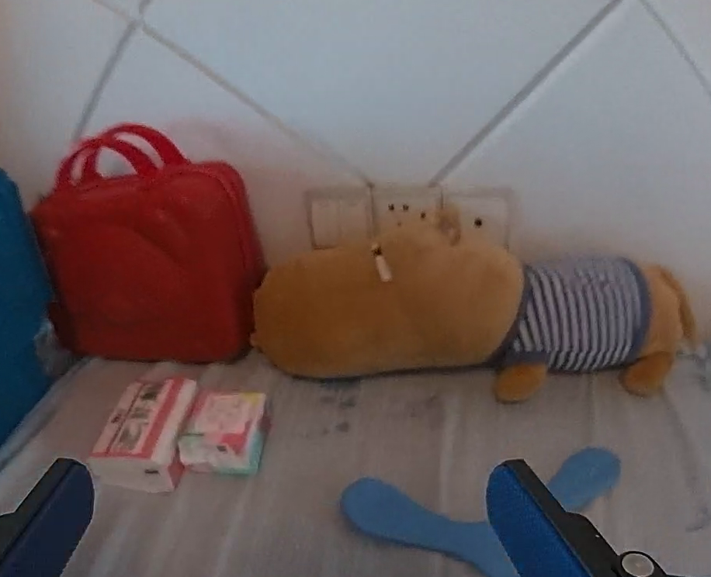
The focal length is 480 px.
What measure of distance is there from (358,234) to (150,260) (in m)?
0.245

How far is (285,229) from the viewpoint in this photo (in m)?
0.605

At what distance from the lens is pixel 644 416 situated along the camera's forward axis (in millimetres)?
426

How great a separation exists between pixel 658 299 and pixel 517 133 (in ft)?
0.779

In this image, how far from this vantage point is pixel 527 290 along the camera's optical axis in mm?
458

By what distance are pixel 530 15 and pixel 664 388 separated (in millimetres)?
432

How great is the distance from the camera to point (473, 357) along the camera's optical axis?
471mm

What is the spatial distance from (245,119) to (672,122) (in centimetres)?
51.7

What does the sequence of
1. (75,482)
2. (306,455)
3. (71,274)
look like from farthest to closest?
1. (71,274)
2. (306,455)
3. (75,482)

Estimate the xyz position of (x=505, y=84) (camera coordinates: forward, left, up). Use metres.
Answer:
(0.480, -0.171, 0.225)

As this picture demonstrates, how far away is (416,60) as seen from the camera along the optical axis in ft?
1.586

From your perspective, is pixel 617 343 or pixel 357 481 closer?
pixel 357 481

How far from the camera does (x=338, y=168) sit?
55.7cm

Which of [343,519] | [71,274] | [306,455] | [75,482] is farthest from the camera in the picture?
[71,274]

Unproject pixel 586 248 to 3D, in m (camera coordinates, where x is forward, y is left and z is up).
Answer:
(0.549, -0.290, 0.053)

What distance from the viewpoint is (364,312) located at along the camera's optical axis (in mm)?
457

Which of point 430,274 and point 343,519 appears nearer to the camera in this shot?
point 343,519

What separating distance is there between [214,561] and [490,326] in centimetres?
32.2

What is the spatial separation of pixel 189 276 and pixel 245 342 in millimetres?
110

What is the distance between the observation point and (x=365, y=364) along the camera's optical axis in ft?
1.592

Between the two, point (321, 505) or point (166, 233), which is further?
point (166, 233)

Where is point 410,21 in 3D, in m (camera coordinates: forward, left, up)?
(0.462, -0.067, 0.290)

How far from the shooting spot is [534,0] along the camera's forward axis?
42.6 centimetres
